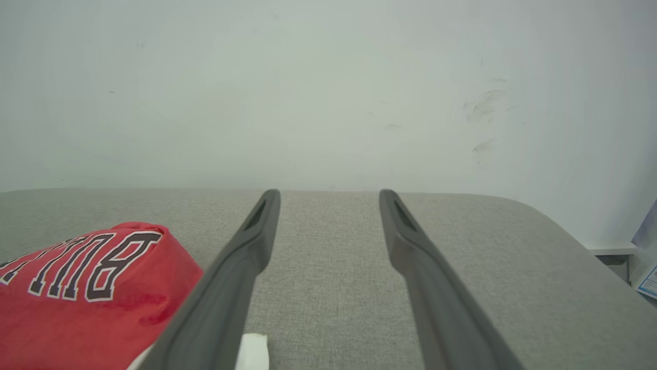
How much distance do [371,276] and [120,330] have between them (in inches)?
8.24

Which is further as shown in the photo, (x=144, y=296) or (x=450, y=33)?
(x=450, y=33)

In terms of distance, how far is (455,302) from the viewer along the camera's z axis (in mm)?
62

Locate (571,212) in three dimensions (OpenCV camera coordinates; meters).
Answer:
(0.647, 0.081, 0.636)

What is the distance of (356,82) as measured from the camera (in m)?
0.535

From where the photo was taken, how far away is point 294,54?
1.696 ft

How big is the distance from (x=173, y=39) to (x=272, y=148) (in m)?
0.303

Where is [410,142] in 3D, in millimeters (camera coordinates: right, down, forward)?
(193, -93, 580)

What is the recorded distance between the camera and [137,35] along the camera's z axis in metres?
0.517

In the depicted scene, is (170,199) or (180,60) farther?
(180,60)

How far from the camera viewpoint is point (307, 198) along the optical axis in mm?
415

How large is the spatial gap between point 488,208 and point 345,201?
222 mm

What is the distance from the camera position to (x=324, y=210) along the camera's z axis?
1.219ft

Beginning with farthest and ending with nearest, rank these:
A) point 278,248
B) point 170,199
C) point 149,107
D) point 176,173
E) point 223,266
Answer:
point 176,173 > point 149,107 > point 170,199 > point 278,248 > point 223,266

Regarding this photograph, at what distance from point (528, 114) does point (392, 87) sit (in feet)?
1.019

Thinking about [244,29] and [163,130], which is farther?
[163,130]

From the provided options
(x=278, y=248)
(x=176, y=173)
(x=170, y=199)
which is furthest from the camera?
(x=176, y=173)

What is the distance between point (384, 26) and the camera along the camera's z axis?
0.488 m

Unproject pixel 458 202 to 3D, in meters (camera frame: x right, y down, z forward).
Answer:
(0.212, 0.033, 0.401)

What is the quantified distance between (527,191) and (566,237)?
1.169ft

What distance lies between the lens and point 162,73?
546mm

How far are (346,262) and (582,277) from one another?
256 millimetres

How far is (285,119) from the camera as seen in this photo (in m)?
0.575
